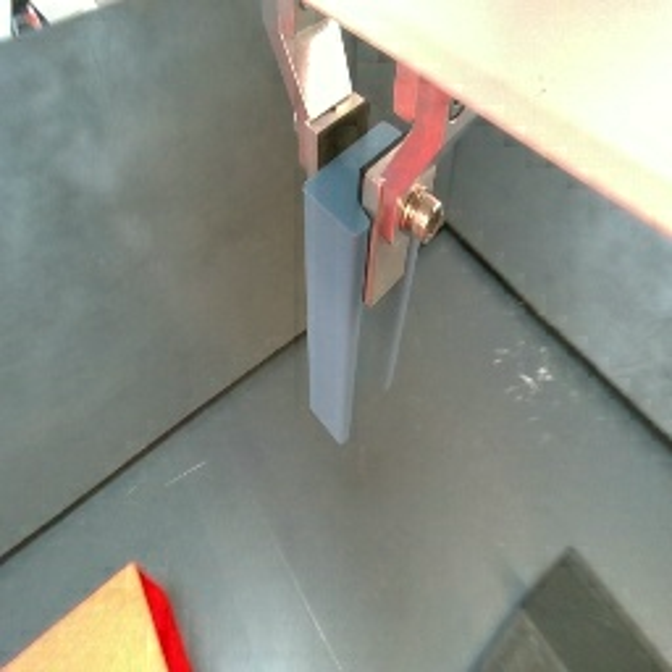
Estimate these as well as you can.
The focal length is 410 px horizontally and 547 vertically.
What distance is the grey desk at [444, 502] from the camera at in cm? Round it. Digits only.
28
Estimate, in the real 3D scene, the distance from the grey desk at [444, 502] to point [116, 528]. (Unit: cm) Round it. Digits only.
22
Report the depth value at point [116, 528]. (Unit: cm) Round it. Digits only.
27
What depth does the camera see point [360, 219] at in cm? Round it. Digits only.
13
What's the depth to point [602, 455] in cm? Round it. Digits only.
29
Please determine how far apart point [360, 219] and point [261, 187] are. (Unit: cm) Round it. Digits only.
20
